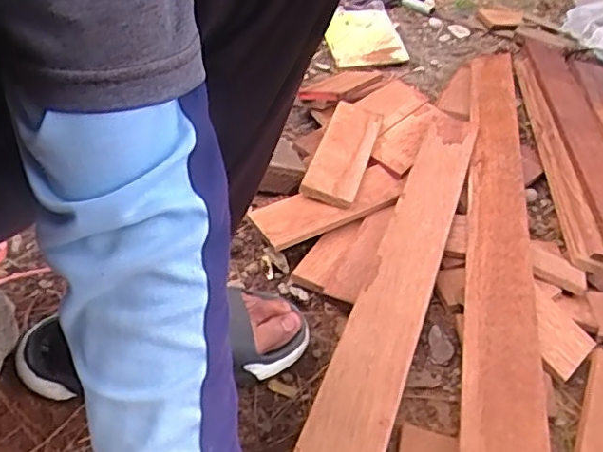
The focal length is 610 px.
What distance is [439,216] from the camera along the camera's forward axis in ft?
2.319

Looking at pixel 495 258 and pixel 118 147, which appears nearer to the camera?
pixel 118 147

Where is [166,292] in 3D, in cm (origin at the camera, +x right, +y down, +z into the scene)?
(-6.0, 3.0, 27.5)

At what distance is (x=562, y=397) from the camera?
0.579 meters

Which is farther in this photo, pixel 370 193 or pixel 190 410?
pixel 370 193

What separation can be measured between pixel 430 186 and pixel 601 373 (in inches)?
11.36

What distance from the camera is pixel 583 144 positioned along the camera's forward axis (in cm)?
85.4

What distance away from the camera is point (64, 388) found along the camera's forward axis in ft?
1.743

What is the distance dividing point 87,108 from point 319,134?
630mm

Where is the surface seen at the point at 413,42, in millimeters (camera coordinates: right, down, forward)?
(218, -358, 1193)

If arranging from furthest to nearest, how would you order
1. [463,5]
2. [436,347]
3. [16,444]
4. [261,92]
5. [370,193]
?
1. [463,5]
2. [370,193]
3. [436,347]
4. [16,444]
5. [261,92]

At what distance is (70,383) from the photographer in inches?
21.03

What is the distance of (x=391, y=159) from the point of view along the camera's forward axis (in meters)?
0.809

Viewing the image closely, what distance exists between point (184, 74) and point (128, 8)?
0.125 ft

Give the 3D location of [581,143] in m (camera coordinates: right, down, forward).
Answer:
(0.390, -0.114, 0.854)

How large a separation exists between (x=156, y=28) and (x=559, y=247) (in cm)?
62.0

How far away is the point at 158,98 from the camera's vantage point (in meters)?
0.253

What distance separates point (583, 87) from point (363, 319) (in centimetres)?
67.8

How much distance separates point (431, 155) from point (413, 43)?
1.511ft

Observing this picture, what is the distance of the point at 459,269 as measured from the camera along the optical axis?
67.8 centimetres

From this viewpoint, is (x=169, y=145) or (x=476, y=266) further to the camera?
(x=476, y=266)

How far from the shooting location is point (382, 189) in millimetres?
760

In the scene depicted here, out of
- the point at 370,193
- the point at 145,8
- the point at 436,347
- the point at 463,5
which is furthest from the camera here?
the point at 463,5
